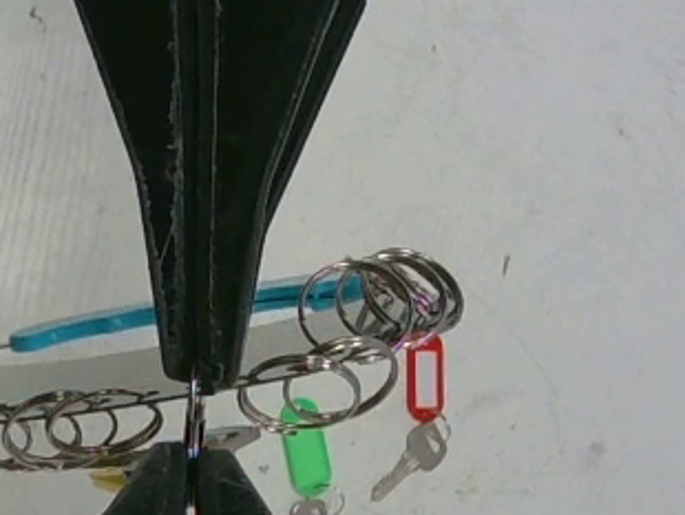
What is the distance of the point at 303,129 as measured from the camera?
0.159m

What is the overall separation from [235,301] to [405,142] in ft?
1.149

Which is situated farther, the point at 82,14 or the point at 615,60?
the point at 615,60

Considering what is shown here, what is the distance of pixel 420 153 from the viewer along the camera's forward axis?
478 mm

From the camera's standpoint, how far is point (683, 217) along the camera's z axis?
587mm

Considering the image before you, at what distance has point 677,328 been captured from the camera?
578 mm

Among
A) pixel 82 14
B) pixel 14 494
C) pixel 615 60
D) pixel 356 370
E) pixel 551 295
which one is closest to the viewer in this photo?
pixel 82 14

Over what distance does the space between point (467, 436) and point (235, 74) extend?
39.4 centimetres

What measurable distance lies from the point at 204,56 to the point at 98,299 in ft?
0.914

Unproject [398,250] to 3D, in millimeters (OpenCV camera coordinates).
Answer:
(28, -2, 465)

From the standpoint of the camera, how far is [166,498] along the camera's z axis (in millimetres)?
111

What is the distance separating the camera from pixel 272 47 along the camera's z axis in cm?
11.2

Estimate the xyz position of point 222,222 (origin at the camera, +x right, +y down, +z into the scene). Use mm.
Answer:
(-17, -5, 125)

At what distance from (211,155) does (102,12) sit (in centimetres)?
2.3

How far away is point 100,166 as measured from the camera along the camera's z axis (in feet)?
1.243

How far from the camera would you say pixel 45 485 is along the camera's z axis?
350 millimetres

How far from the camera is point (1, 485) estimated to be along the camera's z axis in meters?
0.340

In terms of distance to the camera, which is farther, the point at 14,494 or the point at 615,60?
the point at 615,60

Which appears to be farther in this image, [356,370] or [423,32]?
[423,32]

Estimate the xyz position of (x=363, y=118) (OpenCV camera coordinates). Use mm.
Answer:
(9, -69, 459)

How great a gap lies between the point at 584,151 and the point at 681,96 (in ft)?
0.310

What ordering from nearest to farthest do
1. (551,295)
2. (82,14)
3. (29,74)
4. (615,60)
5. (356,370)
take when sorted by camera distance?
1. (82,14)
2. (29,74)
3. (356,370)
4. (551,295)
5. (615,60)

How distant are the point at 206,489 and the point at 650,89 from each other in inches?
20.65
